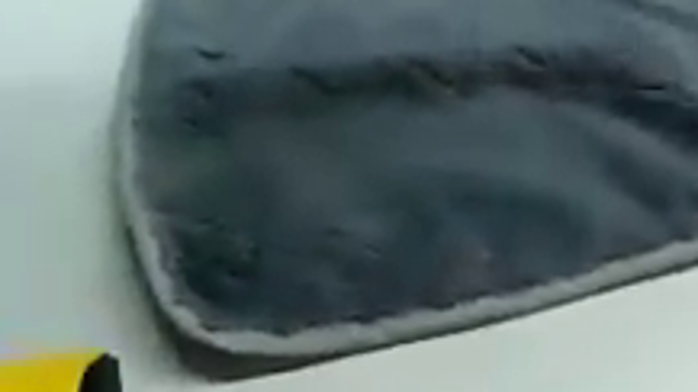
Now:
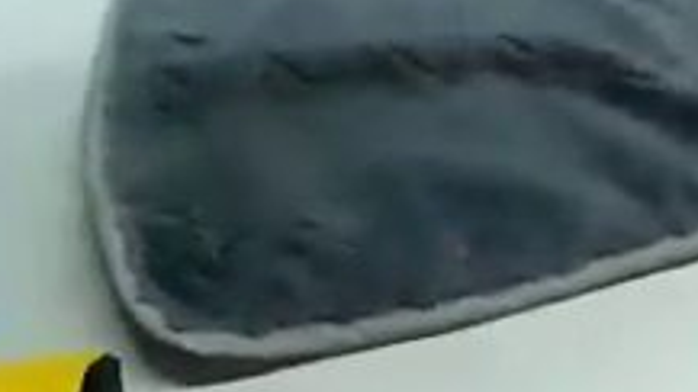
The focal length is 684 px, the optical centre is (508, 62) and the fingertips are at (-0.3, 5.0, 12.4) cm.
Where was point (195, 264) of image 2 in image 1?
[225, 266]
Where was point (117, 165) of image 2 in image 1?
[148, 175]
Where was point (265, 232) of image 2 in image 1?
[293, 239]
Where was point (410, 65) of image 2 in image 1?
[429, 78]
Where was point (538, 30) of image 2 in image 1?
[550, 44]
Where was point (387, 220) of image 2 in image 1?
[410, 226]
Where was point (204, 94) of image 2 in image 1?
[228, 107]
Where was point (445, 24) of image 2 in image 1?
[460, 38]
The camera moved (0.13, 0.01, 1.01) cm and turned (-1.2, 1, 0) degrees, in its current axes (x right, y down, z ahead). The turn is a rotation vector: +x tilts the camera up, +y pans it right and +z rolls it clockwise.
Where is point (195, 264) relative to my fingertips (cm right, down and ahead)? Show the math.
In image 1: (225, 266)
Lens distortion: too large to triangulate
Estimated depth ~ 17.3 cm
Right of the camera ~ -8.9 cm
Down from the camera ~ 5.7 cm
From the fingertips = (right, down, depth) - fingertips = (-8.9, 5.7, 17.3) - (-0.3, 5.0, 12.4) = (-8.6, 0.7, 4.9) cm
If I closed now, would that point be between the fingertips? no
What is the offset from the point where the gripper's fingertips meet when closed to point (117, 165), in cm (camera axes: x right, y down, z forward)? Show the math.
In image 1: (148, 175)
Lens distortion: too large to triangulate
Estimated depth ~ 20.6 cm
Right of the camera ~ -13.5 cm
Down from the camera ~ 3.5 cm
From the fingertips = (right, down, depth) - fingertips = (-13.5, 3.5, 20.6) - (-0.3, 5.0, 12.4) = (-13.2, -1.5, 8.2) cm
If I closed now, would that point be between the fingertips? no
